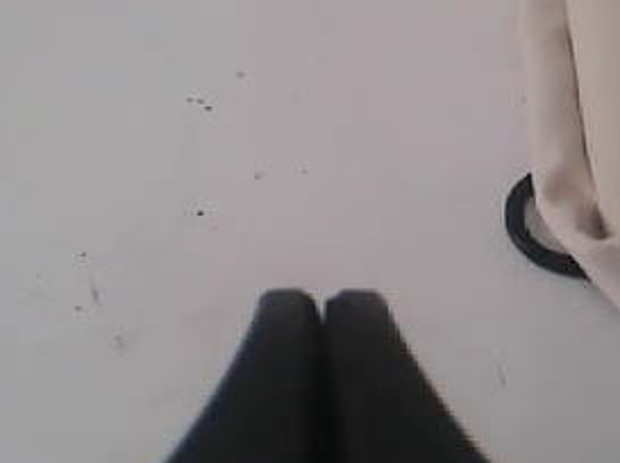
> For this image, is point (221, 144) less than 100 millimeters away from the camera? Answer in JSON.
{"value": false}
> What is the Euclidean distance between point (232, 119) and point (532, 69), in mm? No need to be exact. Answer in JSON.
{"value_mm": 90}
> Tell me if point (137, 389) is nearer to the camera than 200 millimeters. Answer in JSON.
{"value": false}
> How much is the distance from point (137, 389) to point (164, 66), in mm? No need to be exact. Answer in JSON.
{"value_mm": 110}
